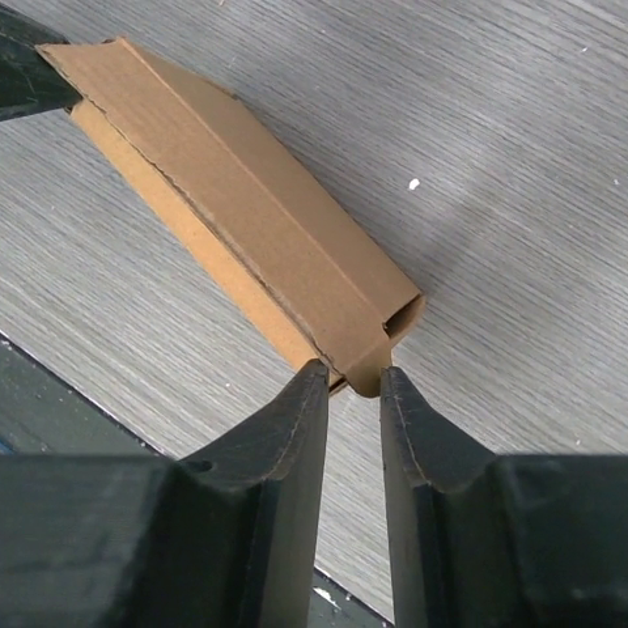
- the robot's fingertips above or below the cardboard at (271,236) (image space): below
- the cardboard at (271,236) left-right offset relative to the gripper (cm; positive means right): -2.5
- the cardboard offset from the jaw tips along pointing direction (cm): 3.5
